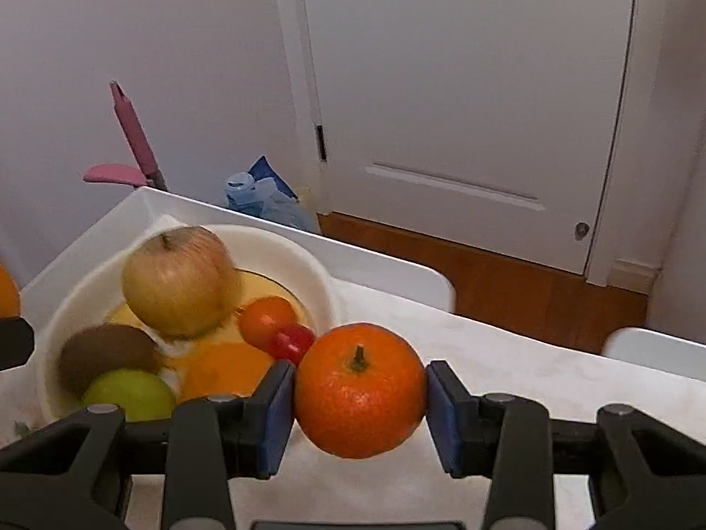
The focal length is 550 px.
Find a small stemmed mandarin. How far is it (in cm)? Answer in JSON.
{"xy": [360, 389], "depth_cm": 12.4}
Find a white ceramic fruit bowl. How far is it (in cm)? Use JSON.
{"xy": [321, 278], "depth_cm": 34.2}
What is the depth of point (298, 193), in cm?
155.9
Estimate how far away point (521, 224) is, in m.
1.356
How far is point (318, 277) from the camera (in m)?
0.343
